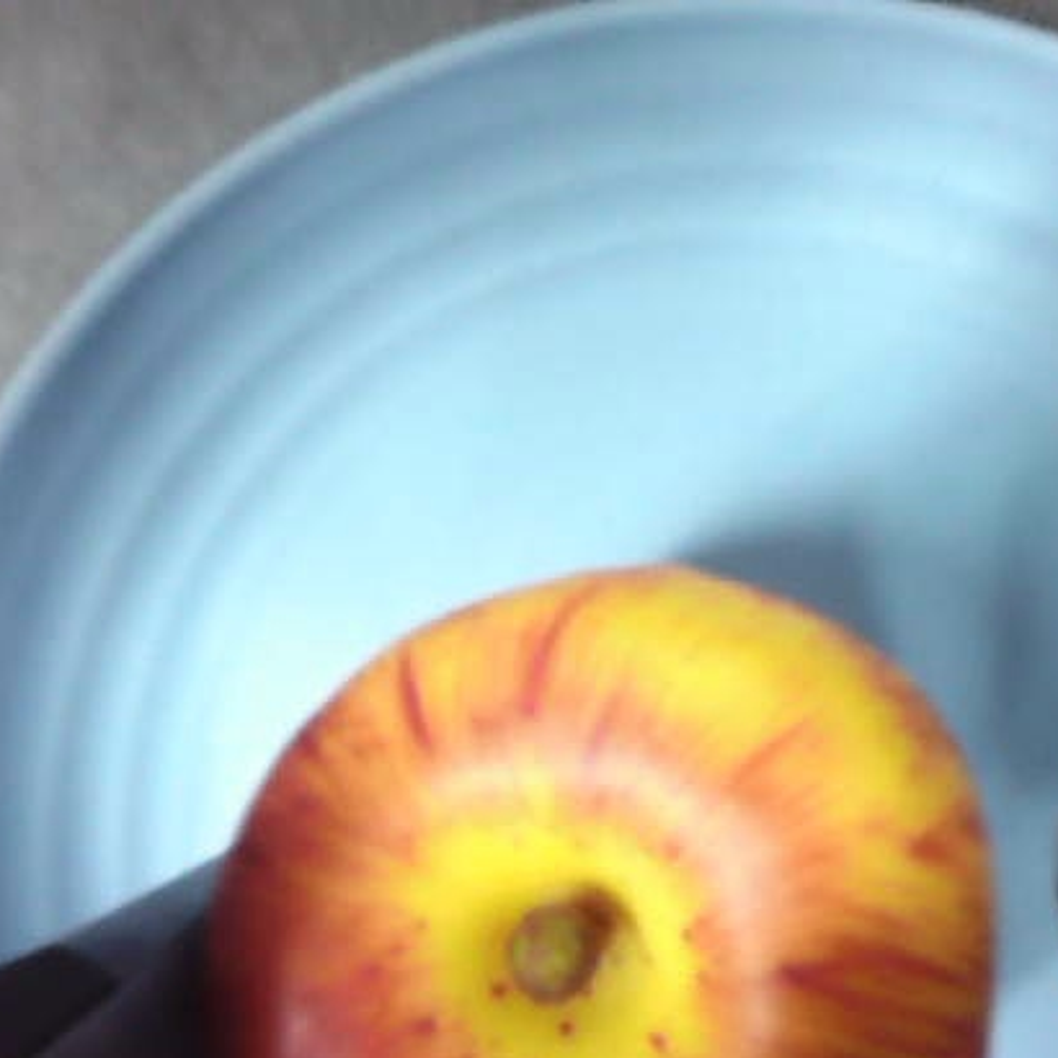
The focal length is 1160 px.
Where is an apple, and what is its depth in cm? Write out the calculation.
Position in the image: (612, 878)
Edge pixels: (218, 901), (992, 901)
Apparent span = 992 − 218 = 774 px
Real span ≈ 6.2 cm
Distance = focal length × real span ÷ apparent span = 1160 × 6.2 ÷ 774 = 9.3 cm
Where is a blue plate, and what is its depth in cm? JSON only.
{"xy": [904, 316], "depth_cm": 14.2}
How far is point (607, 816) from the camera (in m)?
0.084
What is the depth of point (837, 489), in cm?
14.6
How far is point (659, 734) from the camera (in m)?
0.084
